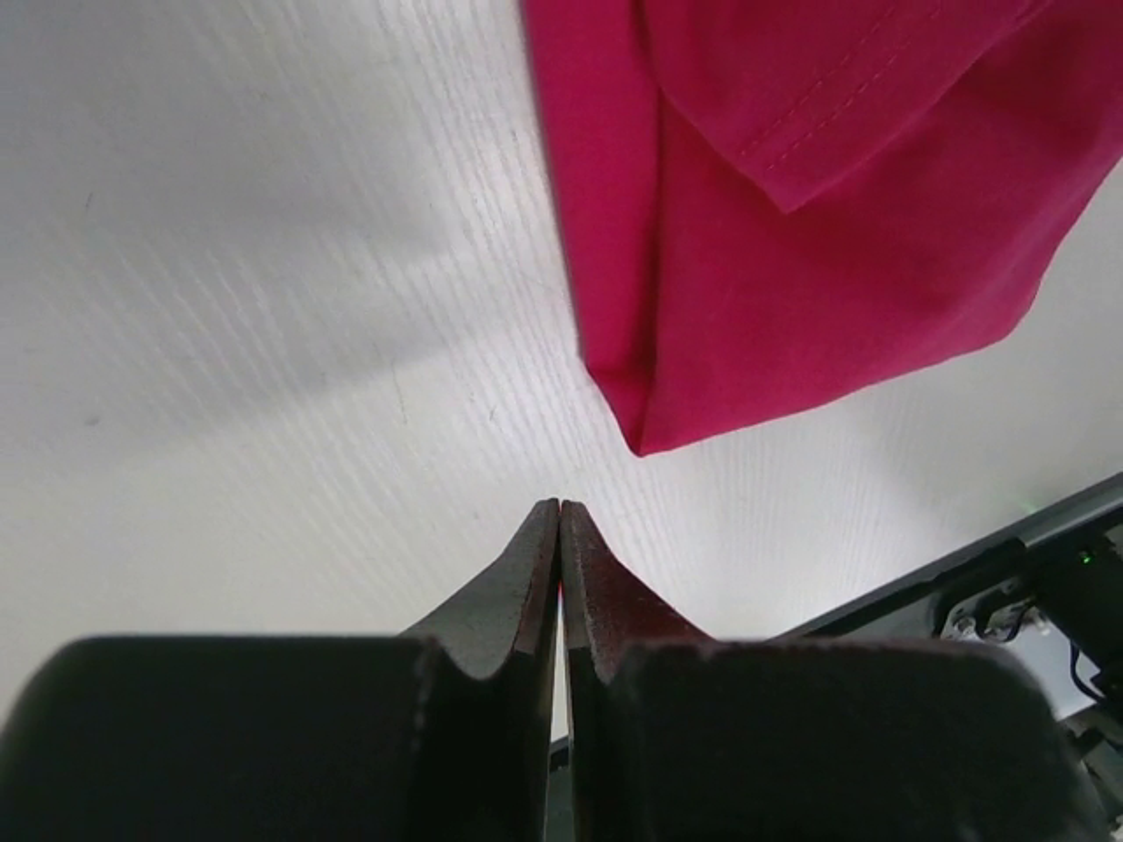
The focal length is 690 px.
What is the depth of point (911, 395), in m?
0.29
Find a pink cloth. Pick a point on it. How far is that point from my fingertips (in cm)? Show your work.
Where the fingertips would meet: pixel (558, 511), depth ≈ 14.9 cm
Pink cloth: pixel (937, 123), depth ≈ 16.1 cm
Forward = object depth − fingertip depth = 16.1 − 14.9 = 1.2 cm
Right of the fingertips ≈ 9.0 cm
Down from the fingertips ≈ -9.0 cm
Total distance = √(forward² + right² + down²) = √(1.2² + 9.0² + (-9.0)²) = 12.8 cm
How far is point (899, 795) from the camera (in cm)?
2.8
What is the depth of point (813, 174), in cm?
14.6
